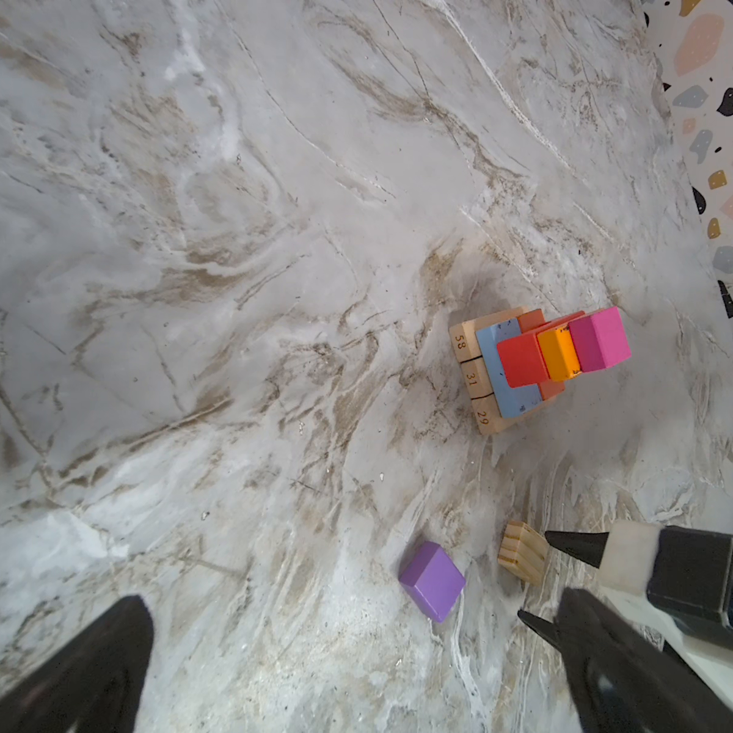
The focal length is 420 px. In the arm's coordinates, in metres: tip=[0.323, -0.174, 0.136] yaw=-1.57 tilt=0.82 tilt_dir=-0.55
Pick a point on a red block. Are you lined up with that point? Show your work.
Red block: at (520, 357)
Spot straight below the gripper: (226, 546)
Offset right in the image: about 0.167 m
Offset up in the image: about 0.100 m
Image right, in the arm's axes = (cos(yaw), sin(yaw)) = (cos(-1.57), sin(-1.57)) = (0.001, -1.000)
Image up, in the arm's axes = (-sin(yaw), cos(yaw)) = (1.000, 0.001)
Move = offset right * image right + offset up * image up = 0.167 * (0.001, -1.000) + 0.100 * (1.000, 0.001) = (0.100, -0.167) m
Target = tip + move = (0.323, -0.174) + (0.100, -0.167) = (0.423, -0.341) m
Distance to move = sqrt(0.100^2 + (-0.167)^2) = 0.195 m
Lined up (within 0.02 m)? 0.195 >= 0.02, so no
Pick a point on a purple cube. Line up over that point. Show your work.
Purple cube: at (431, 578)
Spot straight below the gripper: (226, 546)
Offset right in the image: about 0.116 m
Offset up in the image: about -0.024 m
Image right, in the arm's axes = (cos(yaw), sin(yaw)) = (cos(-1.57), sin(-1.57)) = (0.001, -1.000)
Image up, in the arm's axes = (-sin(yaw), cos(yaw)) = (1.000, 0.001)
Move = offset right * image right + offset up * image up = 0.116 * (0.001, -1.000) + (-0.024) * (1.000, 0.001) = (-0.024, -0.116) m
Target = tip + move = (0.323, -0.174) + (-0.024, -0.116) = (0.299, -0.290) m
Distance to move = sqrt((-0.024)^2 + (-0.116)^2) = 0.118 m
Lined up already (within 0.02 m)? 0.118 >= 0.02, so no
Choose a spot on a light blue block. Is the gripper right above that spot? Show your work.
Light blue block: at (517, 401)
Spot straight below the gripper: (226, 546)
Offset right in the image: about 0.181 m
Offset up in the image: about 0.077 m
Image right, in the arm's axes = (cos(yaw), sin(yaw)) = (cos(-1.57), sin(-1.57)) = (0.001, -1.000)
Image up, in the arm's axes = (-sin(yaw), cos(yaw)) = (1.000, 0.001)
Move = offset right * image right + offset up * image up = 0.181 * (0.001, -1.000) + 0.077 * (1.000, 0.001) = (0.077, -0.181) m
Target = tip + move = (0.323, -0.174) + (0.077, -0.181) = (0.400, -0.355) m
Distance to move = sqrt(0.077^2 + (-0.181)^2) = 0.197 m
Lined up (within 0.02 m)? 0.197 >= 0.02, so no
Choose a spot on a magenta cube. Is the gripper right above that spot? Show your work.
Magenta cube: at (598, 331)
Spot straight below the gripper: (226, 546)
Offset right in the image: about 0.177 m
Offset up in the image: about 0.104 m
Image right, in the arm's axes = (cos(yaw), sin(yaw)) = (cos(-1.57), sin(-1.57)) = (0.001, -1.000)
Image up, in the arm's axes = (-sin(yaw), cos(yaw)) = (1.000, 0.001)
Move = offset right * image right + offset up * image up = 0.177 * (0.001, -1.000) + 0.104 * (1.000, 0.001) = (0.104, -0.177) m
Target = tip + move = (0.323, -0.174) + (0.104, -0.177) = (0.427, -0.351) m
Distance to move = sqrt(0.104^2 + (-0.177)^2) = 0.205 m
Lined up (within 0.02 m)? 0.205 >= 0.02, so no
